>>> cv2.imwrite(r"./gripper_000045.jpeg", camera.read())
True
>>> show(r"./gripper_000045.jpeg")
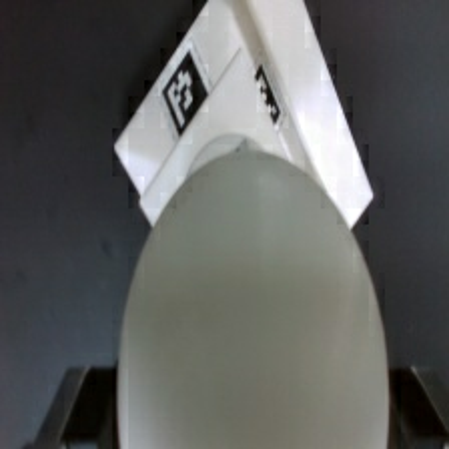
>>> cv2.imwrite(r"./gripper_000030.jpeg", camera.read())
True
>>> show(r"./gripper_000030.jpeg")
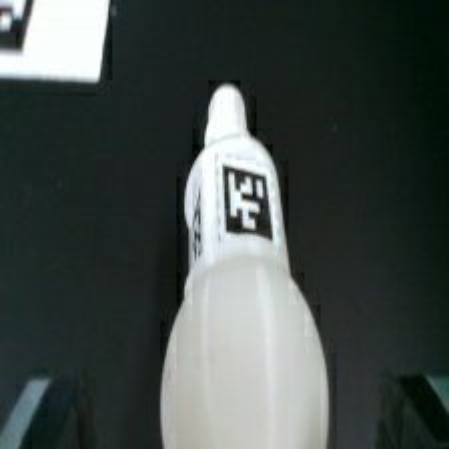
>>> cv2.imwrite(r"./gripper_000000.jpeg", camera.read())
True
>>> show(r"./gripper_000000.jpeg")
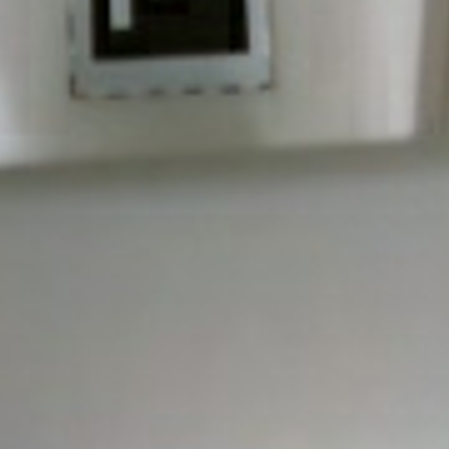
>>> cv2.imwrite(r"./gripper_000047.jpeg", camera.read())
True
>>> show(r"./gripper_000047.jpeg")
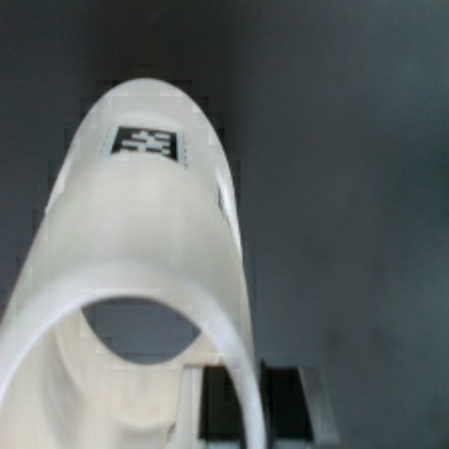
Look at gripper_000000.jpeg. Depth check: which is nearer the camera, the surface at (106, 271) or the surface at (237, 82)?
The surface at (106, 271).
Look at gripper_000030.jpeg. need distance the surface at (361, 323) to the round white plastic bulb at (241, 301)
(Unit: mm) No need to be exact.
Roughly 84 millimetres.
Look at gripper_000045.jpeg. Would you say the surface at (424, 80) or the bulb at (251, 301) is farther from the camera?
The surface at (424, 80).
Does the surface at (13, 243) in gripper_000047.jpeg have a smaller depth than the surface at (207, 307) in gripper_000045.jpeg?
No.
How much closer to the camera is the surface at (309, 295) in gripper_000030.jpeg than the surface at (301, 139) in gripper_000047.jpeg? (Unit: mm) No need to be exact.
37 millimetres.
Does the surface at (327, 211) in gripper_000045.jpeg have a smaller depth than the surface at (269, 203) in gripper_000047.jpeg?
Yes.
